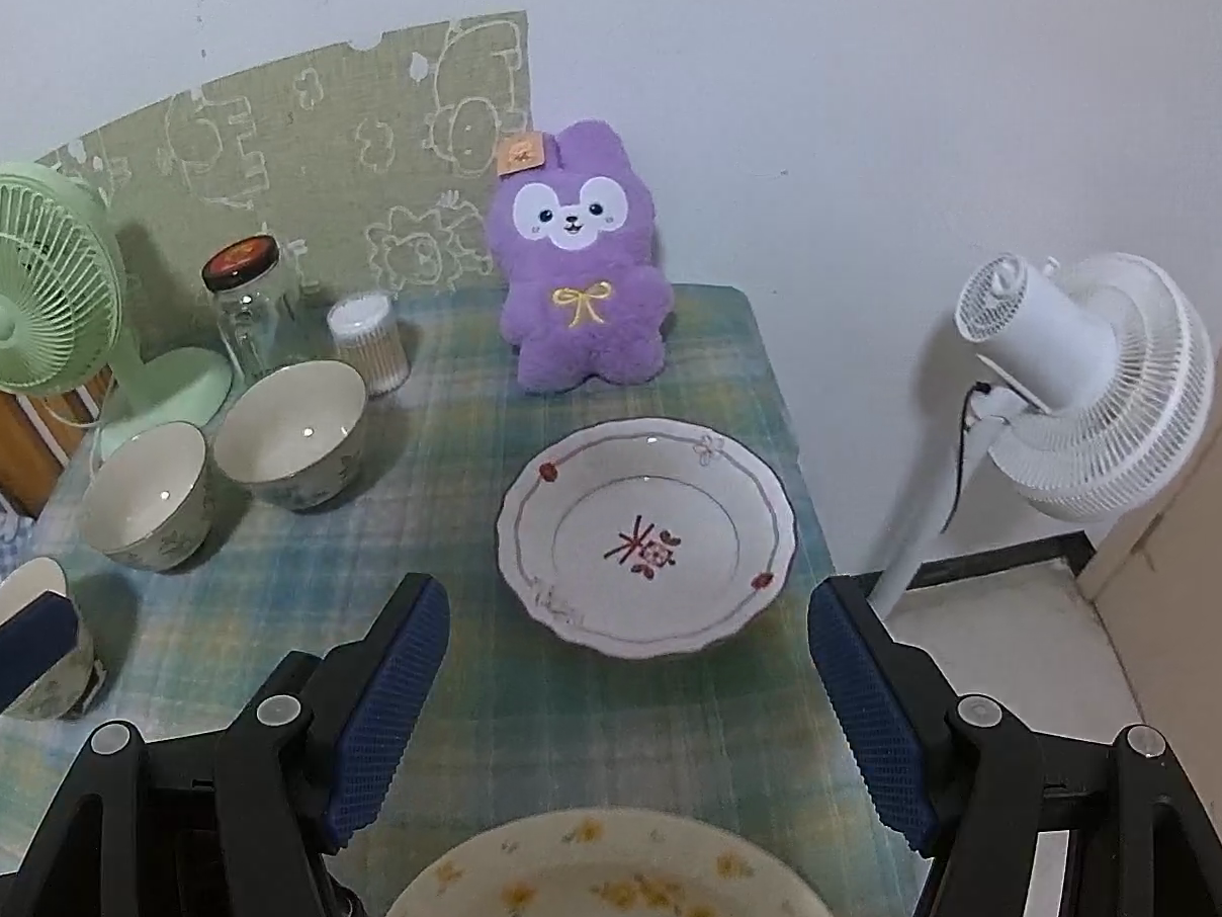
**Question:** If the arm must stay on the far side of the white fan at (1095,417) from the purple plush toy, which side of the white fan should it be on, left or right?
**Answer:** Right

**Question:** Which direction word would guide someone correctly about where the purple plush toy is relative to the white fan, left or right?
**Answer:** Left

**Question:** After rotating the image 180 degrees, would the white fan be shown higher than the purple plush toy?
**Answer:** Yes

